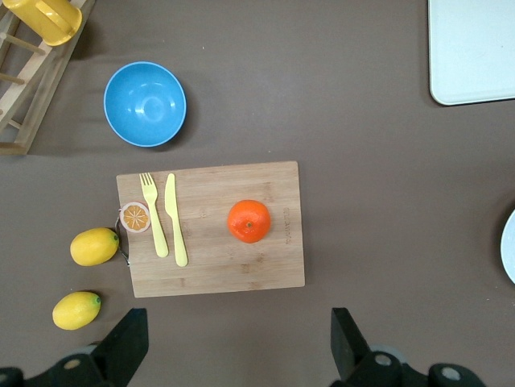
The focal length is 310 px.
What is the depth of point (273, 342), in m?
0.623
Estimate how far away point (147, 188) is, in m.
0.562
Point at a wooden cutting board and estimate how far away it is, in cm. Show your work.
Position in the image: (224, 264)
Endpoints: (127, 236), (300, 223)
Apparent size = √((300 − 127)² + (236 − 223)²) = 173 px
Actual size ≈ 32.4 cm
Distance = focal length × actual size / apparent size = 310 × 32.4 / 173 = 58.1 cm
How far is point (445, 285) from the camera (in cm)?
60.4
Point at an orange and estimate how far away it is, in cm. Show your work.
Position in the image: (249, 222)
Endpoints: (230, 211), (268, 230)
Apparent size = √((268 − 230)² + (230 − 211)²) = 42 px
Actual size ≈ 7.1 cm
Distance = focal length × actual size / apparent size = 310 × 7.1 / 42 = 52.4 cm
